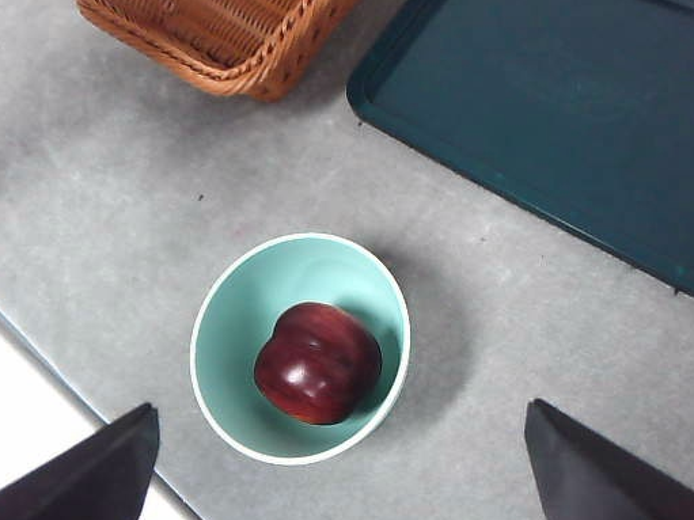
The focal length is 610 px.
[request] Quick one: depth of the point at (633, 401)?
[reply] About 30.7 centimeters.
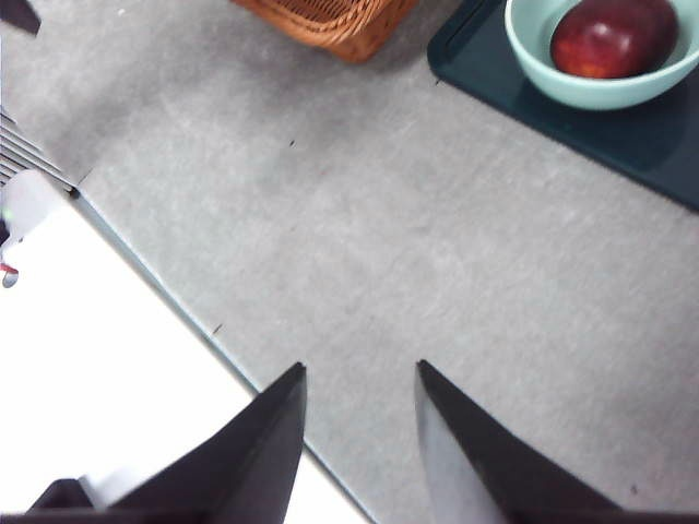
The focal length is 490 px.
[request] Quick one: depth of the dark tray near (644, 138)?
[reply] About 30.5 centimeters.
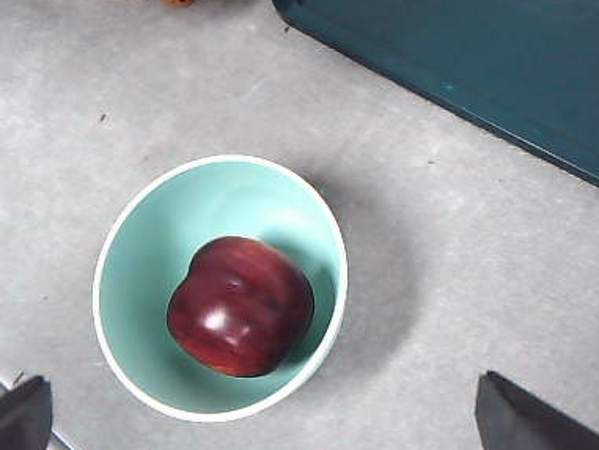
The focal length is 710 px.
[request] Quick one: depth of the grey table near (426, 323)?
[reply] About 33.6 centimeters.
